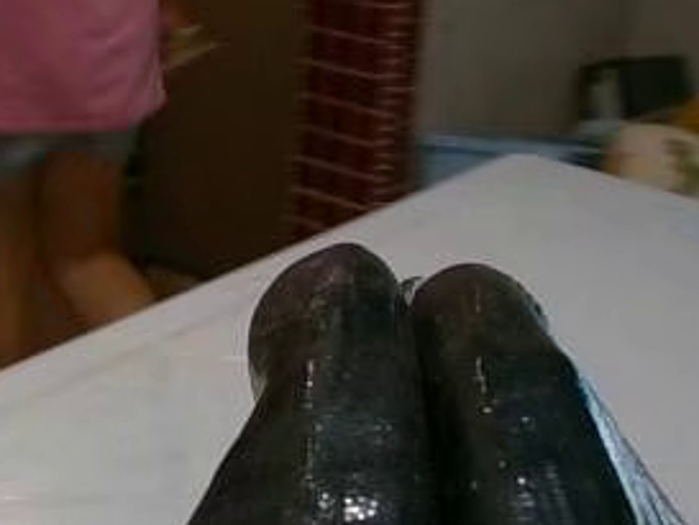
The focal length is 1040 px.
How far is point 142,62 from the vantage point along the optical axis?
1.06m

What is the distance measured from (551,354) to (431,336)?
10 millimetres

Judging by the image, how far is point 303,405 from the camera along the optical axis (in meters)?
0.07

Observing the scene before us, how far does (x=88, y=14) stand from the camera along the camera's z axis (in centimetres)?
99.4

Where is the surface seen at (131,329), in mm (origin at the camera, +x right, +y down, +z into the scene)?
(-108, 33, 512)

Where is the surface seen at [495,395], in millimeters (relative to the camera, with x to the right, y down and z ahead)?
(10, 9, 72)

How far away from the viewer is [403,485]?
0.07 metres

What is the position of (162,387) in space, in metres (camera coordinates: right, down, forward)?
(-0.083, 0.055, 0.459)

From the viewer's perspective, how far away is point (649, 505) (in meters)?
0.07

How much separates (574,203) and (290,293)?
0.76 meters

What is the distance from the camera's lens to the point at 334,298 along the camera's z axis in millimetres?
86

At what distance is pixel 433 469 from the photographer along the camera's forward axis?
2.80 inches

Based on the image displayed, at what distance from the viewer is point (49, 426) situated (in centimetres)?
42.4

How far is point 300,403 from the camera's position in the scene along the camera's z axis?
0.07m
